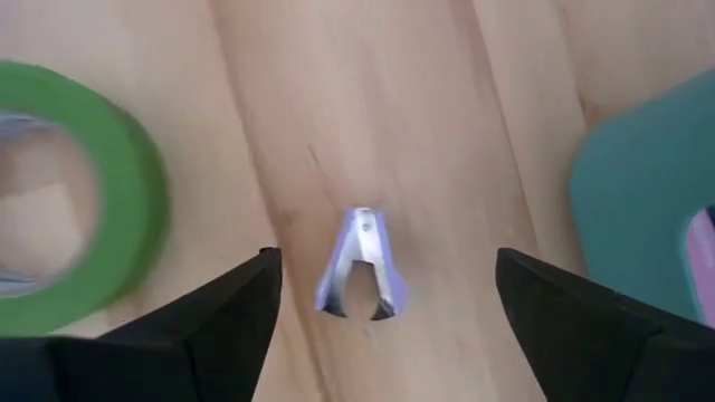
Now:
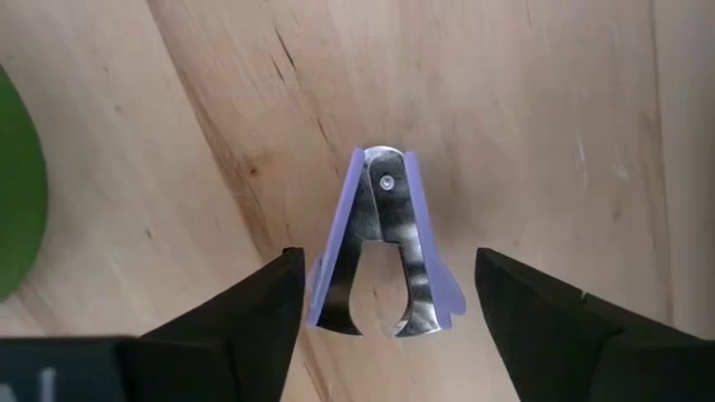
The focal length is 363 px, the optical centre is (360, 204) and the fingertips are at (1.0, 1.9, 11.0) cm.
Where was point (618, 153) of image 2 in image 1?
[505, 218]
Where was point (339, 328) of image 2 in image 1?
[333, 312]
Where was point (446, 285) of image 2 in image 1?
[400, 288]
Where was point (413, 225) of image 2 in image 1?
[380, 252]
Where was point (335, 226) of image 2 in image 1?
[335, 252]
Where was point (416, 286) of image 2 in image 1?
[382, 288]
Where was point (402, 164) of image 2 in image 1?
[374, 217]
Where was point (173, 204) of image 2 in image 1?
[239, 240]
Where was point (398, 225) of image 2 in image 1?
[371, 251]
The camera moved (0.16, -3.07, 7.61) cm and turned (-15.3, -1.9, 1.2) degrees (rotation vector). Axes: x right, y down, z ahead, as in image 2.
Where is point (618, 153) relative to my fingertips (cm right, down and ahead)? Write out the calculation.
In image 1: (505, 218)
Lens distortion: small
Corrected for the turn = (505, 218) rotated by (15.3, 1.9, -1.2) degrees = (523, 116)
Shift in x = 523 − 618 = -95 px
Pixels from centre = 523 − 360 = 163 px
Depth = (focal length × move right − pixels from centre × move ahead) ÷ shift = (363 × 0.16 − 163 × 7.61) ÷ (-95) = (58.08 − 1240.43) ÷ (-95) = -1182.35 ÷ (-95) = 12.4 cm
Right of the camera = (x − centre x) × depth ÷ focal length = (618 − 360) × 12.4 ÷ 363 = 8.8 cm
Down from the camera = (y − centre y) × depth ÷ focal length = (153 − 204) × 12.4 ÷ 363 = -1.7 cm
From the fingertips = (right, down, depth) − fingertips = (8.8, -1.7, 12.4) − (1.0, 1.9, 11.0) = (7.8, -3.6, 1.4) cm
Between the fingers? no
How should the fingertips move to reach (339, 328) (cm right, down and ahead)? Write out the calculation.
In image 1: (333, 312)
Lens distortion: small
Corrected for the turn = (333, 312) rotated by (15.3, 1.9, -1.2) degrees = (347, 212)
Shift in y = 212 − 328 = -116 px
Pixels from centre = 212 − 204 = 8 px
Depth = (focal length × move down − pixels from centre × move ahead) ÷ shift = (363 × (-3.07) − 8 × 7.61) ÷ (-116) = (-1114.41 − 60.88) ÷ (-116) = -1175.29 ÷ (-116) = 10.1 cm
Right of the camera = (x − centre x) × depth ÷ focal length = (339 − 360) × 10.1 ÷ 363 = -0.6 cm
Down from the camera = (y − centre y) × depth ÷ focal length = (328 − 204) × 10.1 ÷ 363 = 3.5 cm
From the fingertips = (right, down, depth) − fingertips = (-0.6, 3.5, 10.1) − (1.0, 1.9, 11.0) = (-1.6, 1.6, -0.9) cm
Between the fingers? maybe
